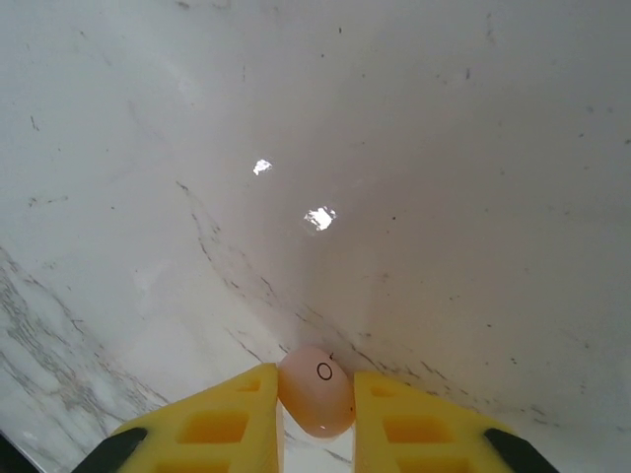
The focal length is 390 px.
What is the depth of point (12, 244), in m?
0.137
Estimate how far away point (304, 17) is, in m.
0.066
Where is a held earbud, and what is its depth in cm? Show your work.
Pixel: (317, 378)
Edge pixels: (287, 354), (346, 430)
Size in the image = sqrt((346 - 287)**2 + (430 - 354)**2) = 96 px
Physical size ~ 2.1 cm
Distance = focal length * physical size / size in the image = 390 * 2.1 / 96 = 8.5 cm
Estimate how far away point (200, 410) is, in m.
0.071
